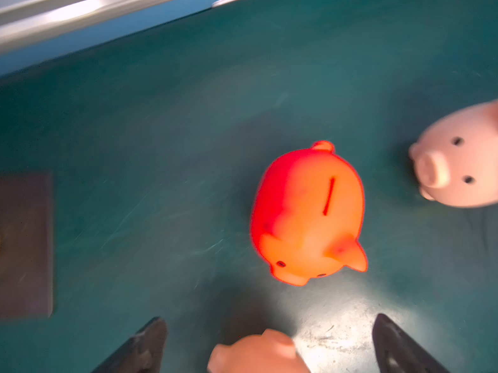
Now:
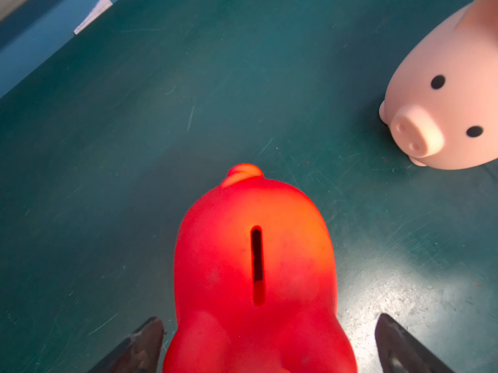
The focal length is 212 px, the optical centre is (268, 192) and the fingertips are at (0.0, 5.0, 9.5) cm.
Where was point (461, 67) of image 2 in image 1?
[473, 137]
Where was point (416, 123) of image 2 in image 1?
[435, 162]
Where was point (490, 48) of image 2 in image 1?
[492, 132]
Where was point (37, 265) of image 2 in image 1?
[141, 155]
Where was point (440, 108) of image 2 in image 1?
[453, 158]
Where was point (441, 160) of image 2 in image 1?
[442, 195]
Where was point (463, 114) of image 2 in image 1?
[466, 166]
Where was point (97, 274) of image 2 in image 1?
[182, 179]
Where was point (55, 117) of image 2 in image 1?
[183, 58]
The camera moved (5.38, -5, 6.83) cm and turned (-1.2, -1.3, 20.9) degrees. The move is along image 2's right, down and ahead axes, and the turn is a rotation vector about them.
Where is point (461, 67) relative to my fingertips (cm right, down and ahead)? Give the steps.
Same point in image 1: (473, 137)
Lens distortion: small, but non-square pixels can throw off triangulation
Depth by eye ~ 12.7 cm
Right of the camera ~ 11.6 cm
Down from the camera ~ -7.1 cm
From the fingertips = (right, down, depth) - fingertips = (11.6, -7.1, 12.7) - (0.0, 5.0, 9.5) = (11.6, -12.1, 3.2) cm
Would closing now pinch that exact spot? no
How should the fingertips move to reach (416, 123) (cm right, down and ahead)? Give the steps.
Same point in image 1: (435, 162)
Lens distortion: small
With the camera's turn undone = (435, 162) rotated by (1.2, 1.3, -20.9) degrees = (421, 97)
Parallax in y = 97 - 123 = -26 px
Pixels from centre = 97 - 192 = -95 px
Depth = (focal length * move down - pixels from centre * move ahead) / parallax = (212 * (-5) - (-95) * 6.83) / (-26) = (-1060 - (-648.85)) / (-26) = -411.15 / (-26) = 15.8 cm
Right of the camera ~ 11.0 cm
Down from the camera ~ -4.9 cm
From the fingertips = (right, down, depth) - fingertips = (11.0, -4.9, 15.8) - (0.0, 5.0, 9.5) = (11.0, -9.9, 6.3) cm
Would closing now pinch that exact spot? no
